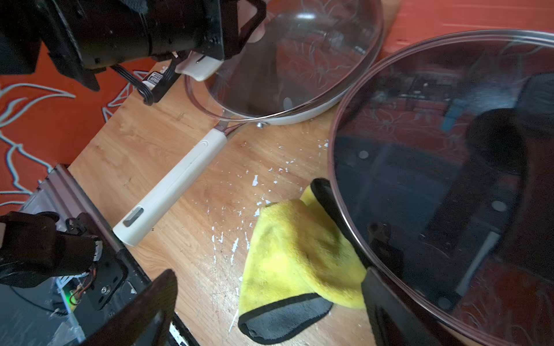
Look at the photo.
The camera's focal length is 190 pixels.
Distance from the end of the fingers to the cloth at 295,248, please. No need to be exact. 5 inches.
